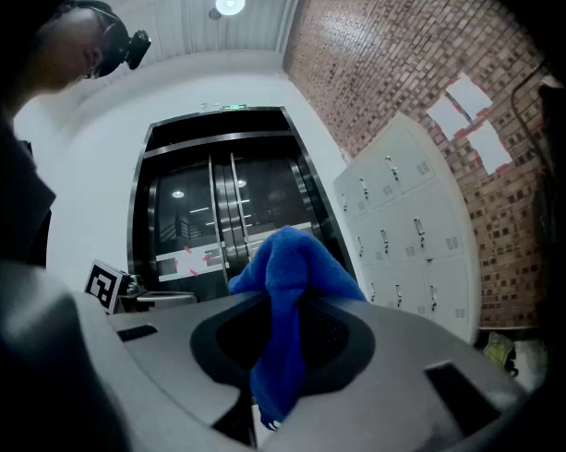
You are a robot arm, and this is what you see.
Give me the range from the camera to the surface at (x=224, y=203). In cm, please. 137
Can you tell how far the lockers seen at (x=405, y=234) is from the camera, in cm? 77
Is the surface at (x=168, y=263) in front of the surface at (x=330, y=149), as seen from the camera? yes
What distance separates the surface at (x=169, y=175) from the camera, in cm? 134
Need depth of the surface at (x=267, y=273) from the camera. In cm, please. 10
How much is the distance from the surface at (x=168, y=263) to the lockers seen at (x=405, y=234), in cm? 201
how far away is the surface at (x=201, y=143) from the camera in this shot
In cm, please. 132
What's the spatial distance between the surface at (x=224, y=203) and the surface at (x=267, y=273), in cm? 142
